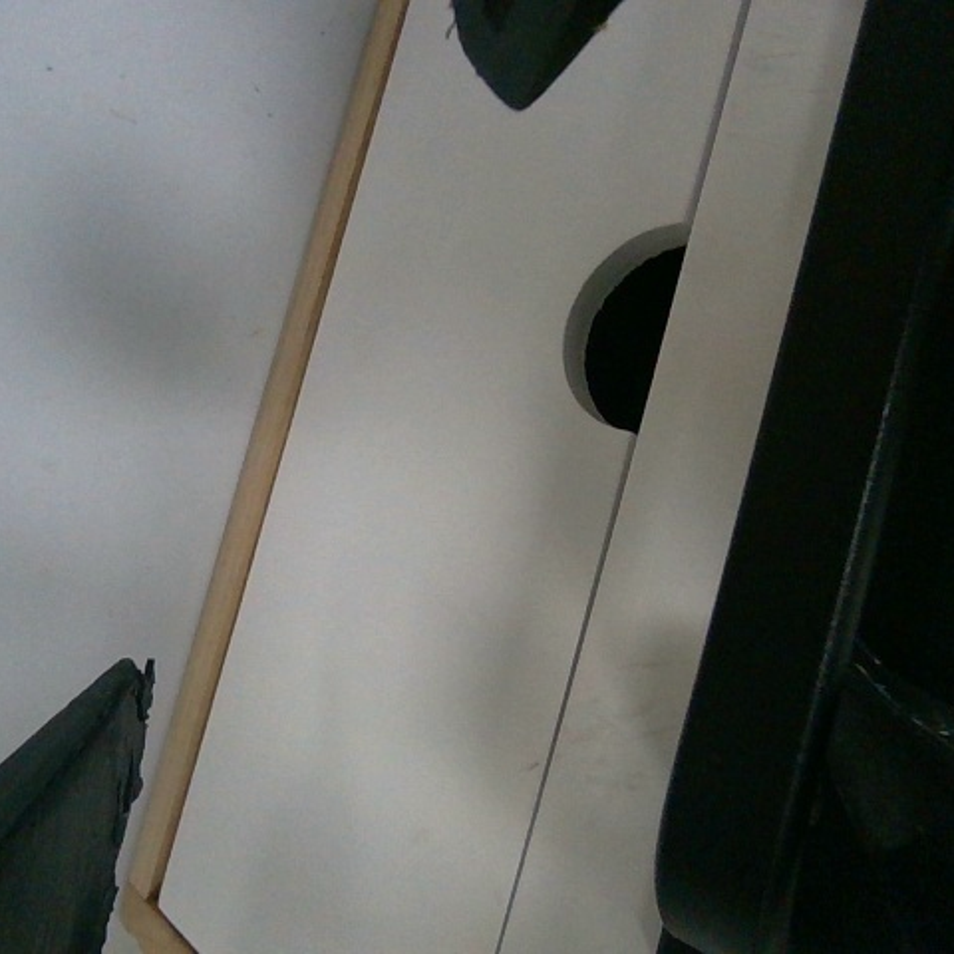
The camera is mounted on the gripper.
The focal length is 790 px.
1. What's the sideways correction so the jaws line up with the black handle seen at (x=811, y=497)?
Right: 4.0 cm.
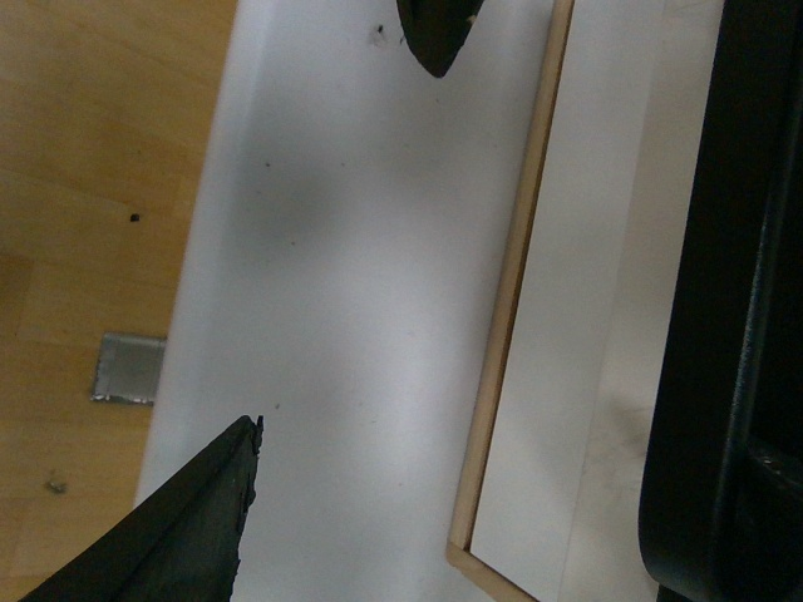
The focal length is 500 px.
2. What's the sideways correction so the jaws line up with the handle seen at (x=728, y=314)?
Right: 4.4 cm.
